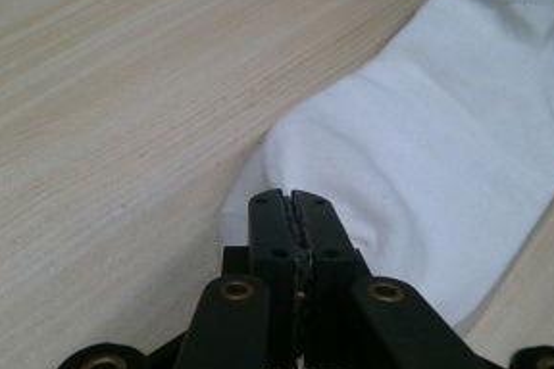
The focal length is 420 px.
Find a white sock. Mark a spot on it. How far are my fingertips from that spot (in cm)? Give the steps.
Where the fingertips would meet: at (287, 233), depth ≈ 11.4 cm
White sock: at (439, 143), depth ≈ 15.8 cm
Forward = object depth - fingertip depth = 15.8 - 11.4 = 4.4 cm
Right of the fingertips ≈ 6.1 cm
Down from the fingertips ≈ -3.1 cm
Distance = √(forward² + right² + down²) = √(4.4² + 6.1² + (-3.1)²) = 8.1 cm
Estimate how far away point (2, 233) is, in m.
0.122
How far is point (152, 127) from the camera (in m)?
0.146
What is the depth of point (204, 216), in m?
0.134
